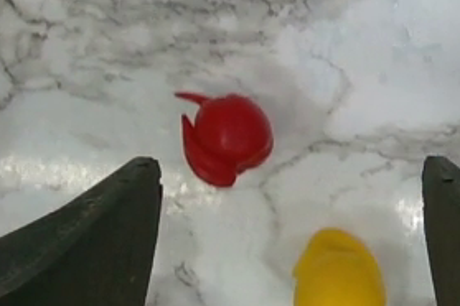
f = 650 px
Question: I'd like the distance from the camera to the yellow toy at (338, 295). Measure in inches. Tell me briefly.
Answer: The yellow toy at (338, 295) sits 10.3 inches from the camera.

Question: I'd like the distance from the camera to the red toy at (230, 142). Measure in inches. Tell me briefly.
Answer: The red toy at (230, 142) sits 10.1 inches from the camera.

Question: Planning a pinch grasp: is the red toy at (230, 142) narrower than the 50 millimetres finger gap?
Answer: Yes

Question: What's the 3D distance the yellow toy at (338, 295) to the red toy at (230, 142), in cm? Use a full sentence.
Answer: The vector from the yellow toy at (338, 295) to the red toy at (230, 142) has a length of 7.6 centimetres.

